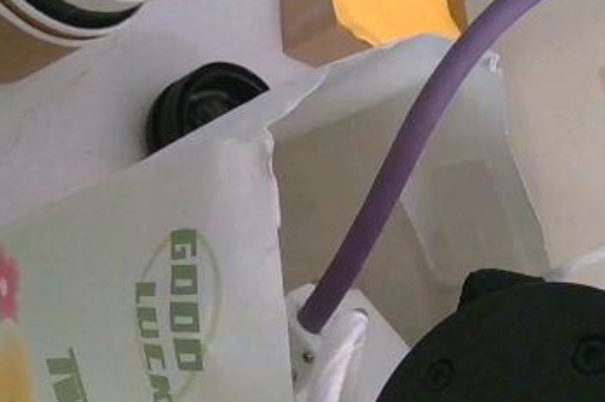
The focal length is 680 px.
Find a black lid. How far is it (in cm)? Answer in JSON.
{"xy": [214, 87], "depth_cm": 43.3}
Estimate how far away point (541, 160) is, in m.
0.809
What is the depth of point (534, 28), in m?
0.830
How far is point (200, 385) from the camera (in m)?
0.157
